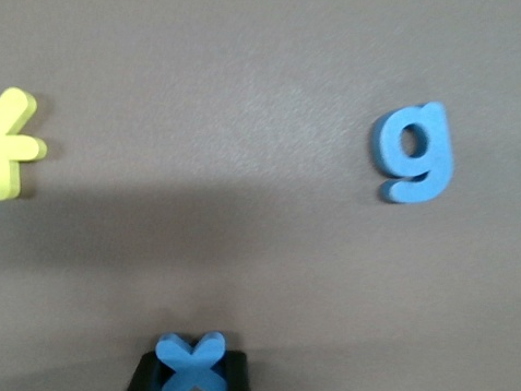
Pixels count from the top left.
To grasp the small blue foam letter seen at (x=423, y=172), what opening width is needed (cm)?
2.5 cm
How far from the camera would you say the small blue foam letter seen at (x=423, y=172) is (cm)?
14.3 cm
